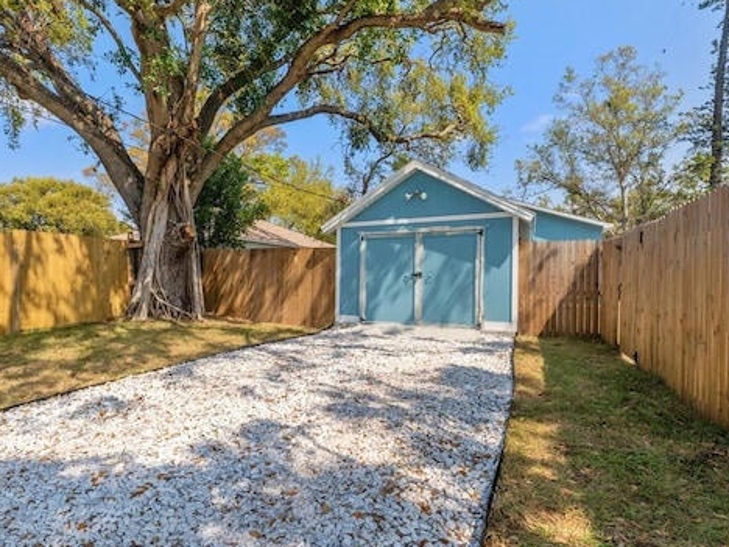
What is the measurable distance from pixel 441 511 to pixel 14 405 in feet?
12.7

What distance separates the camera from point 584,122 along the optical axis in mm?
21518

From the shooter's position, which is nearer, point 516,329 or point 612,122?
point 516,329

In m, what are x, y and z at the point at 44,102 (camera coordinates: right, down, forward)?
(-6.44, -3.43, 7.87)

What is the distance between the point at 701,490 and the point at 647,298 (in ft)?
10.8

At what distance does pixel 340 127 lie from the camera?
38.6 feet

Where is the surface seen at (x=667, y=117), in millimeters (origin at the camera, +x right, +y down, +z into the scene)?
(13585, -7014, 19500)

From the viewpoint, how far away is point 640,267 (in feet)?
18.2

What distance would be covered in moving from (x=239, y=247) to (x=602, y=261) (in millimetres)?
9696

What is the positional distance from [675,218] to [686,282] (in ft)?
2.49

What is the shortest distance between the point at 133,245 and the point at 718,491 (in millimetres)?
10558

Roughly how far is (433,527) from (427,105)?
48.8 ft

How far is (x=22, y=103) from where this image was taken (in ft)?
31.1

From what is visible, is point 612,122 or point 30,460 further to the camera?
point 612,122

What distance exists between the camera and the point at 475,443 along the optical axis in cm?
306

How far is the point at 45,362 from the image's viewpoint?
17.2 ft

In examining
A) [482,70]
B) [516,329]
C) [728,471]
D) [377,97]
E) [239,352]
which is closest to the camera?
[728,471]

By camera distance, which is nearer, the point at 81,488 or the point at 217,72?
the point at 81,488

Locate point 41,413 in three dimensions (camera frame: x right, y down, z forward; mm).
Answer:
(-2830, 1226, 3395)

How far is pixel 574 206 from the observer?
2450 centimetres

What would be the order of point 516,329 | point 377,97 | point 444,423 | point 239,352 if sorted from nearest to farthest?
point 444,423
point 239,352
point 516,329
point 377,97

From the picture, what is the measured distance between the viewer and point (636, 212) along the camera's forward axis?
72.9 ft

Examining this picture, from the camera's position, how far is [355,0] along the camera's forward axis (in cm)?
702
